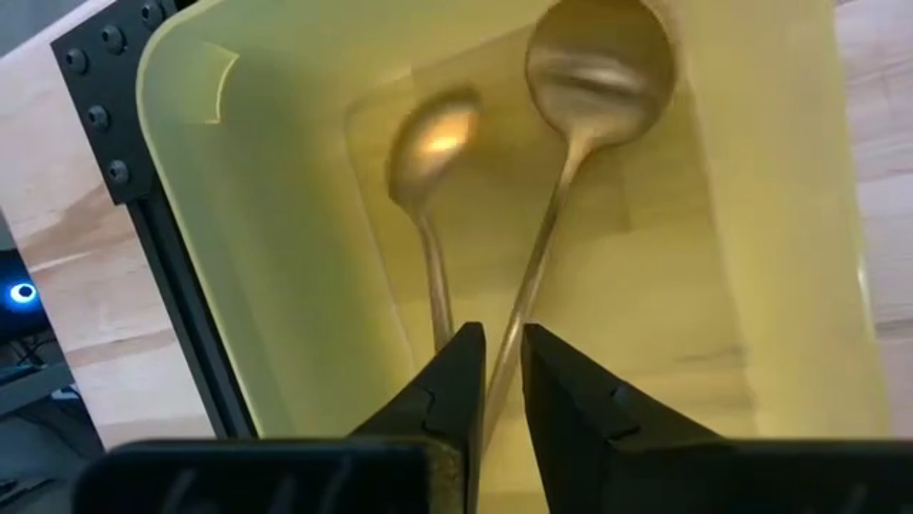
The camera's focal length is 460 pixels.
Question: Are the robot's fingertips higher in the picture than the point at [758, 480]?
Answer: yes

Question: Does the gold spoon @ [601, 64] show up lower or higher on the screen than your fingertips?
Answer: higher

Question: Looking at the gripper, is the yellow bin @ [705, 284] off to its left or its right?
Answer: right

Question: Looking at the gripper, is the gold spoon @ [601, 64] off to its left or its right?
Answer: right

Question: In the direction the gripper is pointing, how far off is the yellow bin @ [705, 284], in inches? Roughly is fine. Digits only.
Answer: 1

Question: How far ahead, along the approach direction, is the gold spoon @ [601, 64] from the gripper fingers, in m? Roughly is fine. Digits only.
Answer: 0.03

